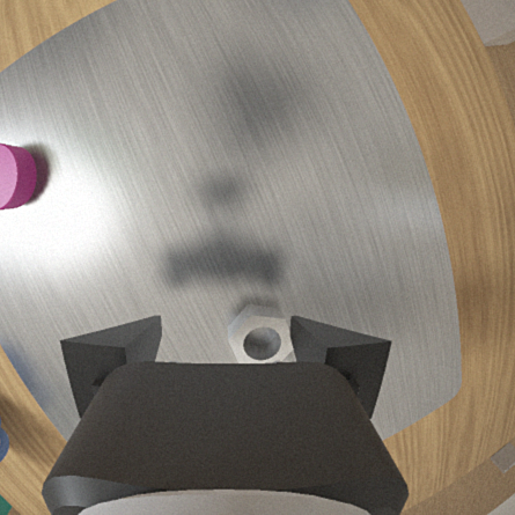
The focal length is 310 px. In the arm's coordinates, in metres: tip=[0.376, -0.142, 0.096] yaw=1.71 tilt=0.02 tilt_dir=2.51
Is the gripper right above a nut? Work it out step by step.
Nut: at (252, 321)
Where the gripper would land: (225, 299)
Error right in the image ≈ 0.017 m
Error up in the image ≈ -0.007 m
Image right, in the arm's axes = (cos(yaw), sin(yaw)) = (cos(1.71), sin(1.71)) = (-0.139, 0.990)
Image up, in the arm's axes = (-sin(yaw), cos(yaw)) = (-0.990, -0.139)
Move = error right * image right + error up * image up = 0.017 * (-0.139, 0.990) + (-0.007) * (-0.990, -0.139) = (0.005, 0.018) m
Goal = tip + move = (0.376, -0.142) + (0.005, 0.018) = (0.381, -0.124) m
Distance to move = sqrt(0.005^2 + 0.018^2) = 0.019 m
Lined up (within 0.02 m)? 0.019 < 0.02, so yes
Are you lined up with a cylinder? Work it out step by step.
Cylinder: at (4, 177)
Where the gripper would land: (225, 299)
Error right in the image ≈ -0.149 m
Error up in the image ≈ 0.087 m
Image right, in the arm's axes = (cos(yaw), sin(yaw)) = (cos(1.71), sin(1.71)) = (-0.139, 0.990)
Image up, in the arm's axes = (-sin(yaw), cos(yaw)) = (-0.990, -0.139)
Move = error right * image right + error up * image up = -0.149 * (-0.139, 0.990) + 0.087 * (-0.990, -0.139) = (-0.065, -0.160) m
Goal = tip + move = (0.376, -0.142) + (-0.065, -0.160) = (0.311, -0.302) m
Distance to move = sqrt((-0.065)^2 + (-0.160)^2) = 0.173 m
Lined up (within 0.02 m)? 0.173 >= 0.02, so no
